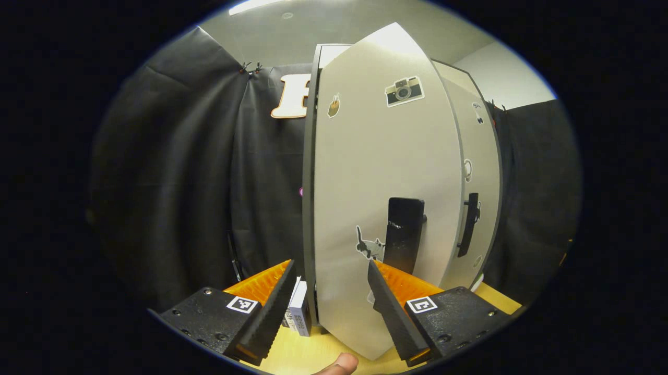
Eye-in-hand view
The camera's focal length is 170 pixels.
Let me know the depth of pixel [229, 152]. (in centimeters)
61.2
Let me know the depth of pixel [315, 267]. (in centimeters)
31.4
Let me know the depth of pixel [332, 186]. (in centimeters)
26.1
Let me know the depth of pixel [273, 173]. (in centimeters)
68.3
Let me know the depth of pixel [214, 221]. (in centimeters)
52.6
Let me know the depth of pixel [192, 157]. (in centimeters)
40.9
